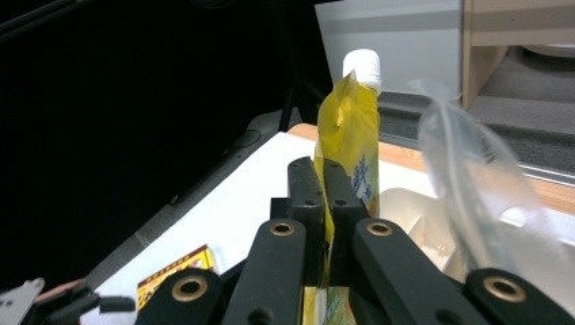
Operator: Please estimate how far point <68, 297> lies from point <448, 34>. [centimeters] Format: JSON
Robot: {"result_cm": 145.7}
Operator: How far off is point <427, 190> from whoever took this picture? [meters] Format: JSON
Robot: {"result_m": 0.423}
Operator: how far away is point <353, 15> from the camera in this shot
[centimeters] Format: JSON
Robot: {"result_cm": 143.5}
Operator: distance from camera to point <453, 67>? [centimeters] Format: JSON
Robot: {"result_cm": 129.9}
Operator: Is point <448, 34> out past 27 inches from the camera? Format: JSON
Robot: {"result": true}
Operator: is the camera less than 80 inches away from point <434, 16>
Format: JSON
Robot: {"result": true}
